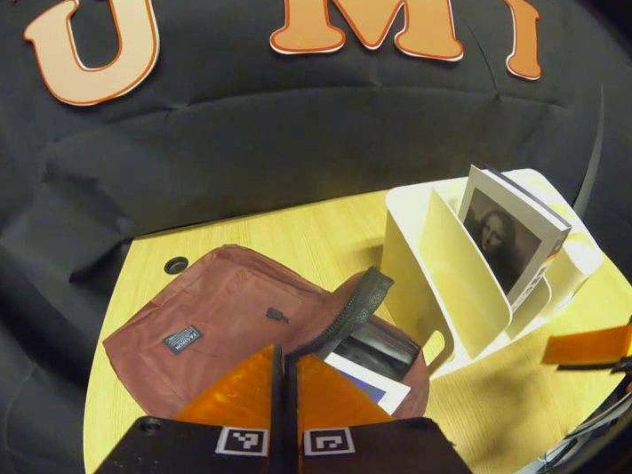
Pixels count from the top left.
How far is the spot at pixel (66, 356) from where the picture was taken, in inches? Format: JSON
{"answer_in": 16.2}

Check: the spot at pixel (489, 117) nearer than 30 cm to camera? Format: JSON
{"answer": false}

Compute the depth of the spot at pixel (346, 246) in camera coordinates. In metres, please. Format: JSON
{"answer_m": 0.576}

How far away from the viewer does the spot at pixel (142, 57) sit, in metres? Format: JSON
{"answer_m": 0.297}

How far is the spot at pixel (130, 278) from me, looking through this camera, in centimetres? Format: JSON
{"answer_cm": 50.9}

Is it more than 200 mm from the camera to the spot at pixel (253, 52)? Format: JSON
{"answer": true}

